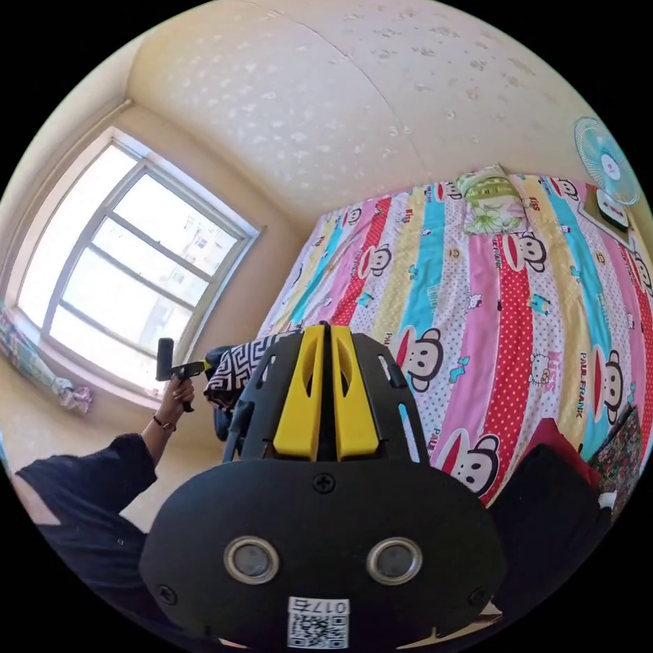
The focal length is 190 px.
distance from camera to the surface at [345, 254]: 98 cm
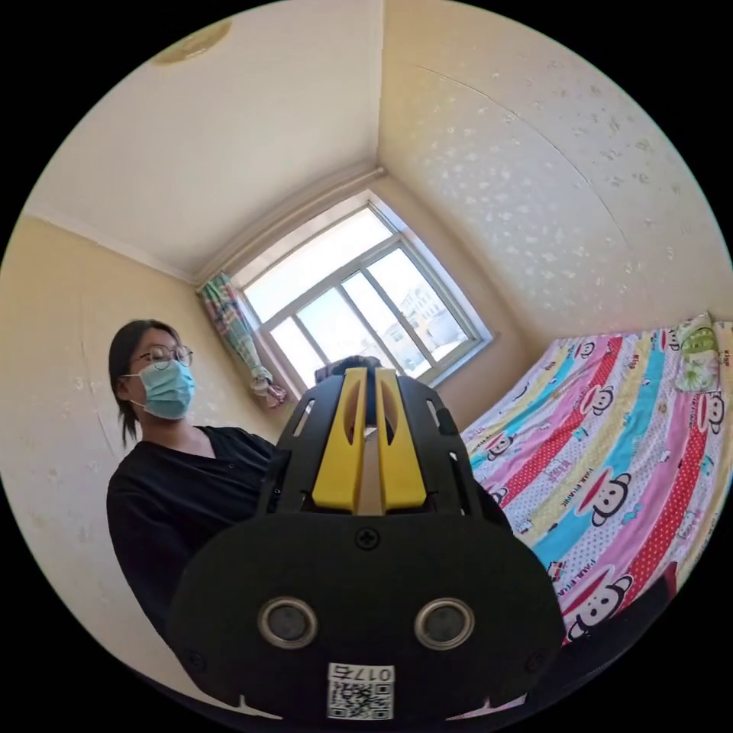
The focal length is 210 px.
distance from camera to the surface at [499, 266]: 139 cm
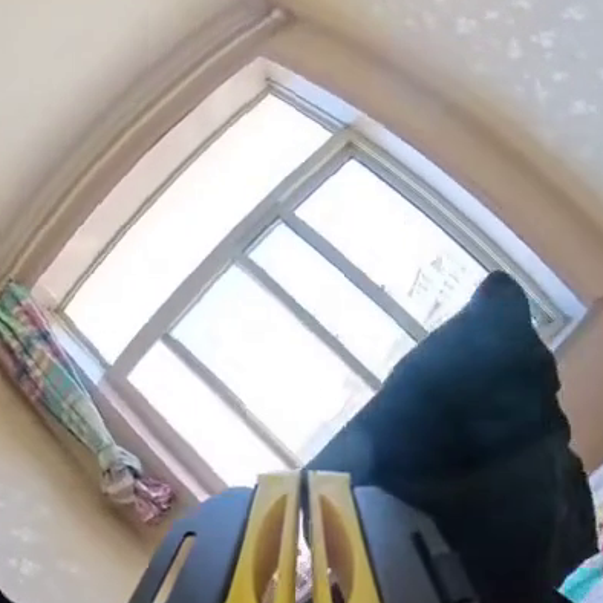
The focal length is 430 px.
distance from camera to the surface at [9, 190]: 197 cm
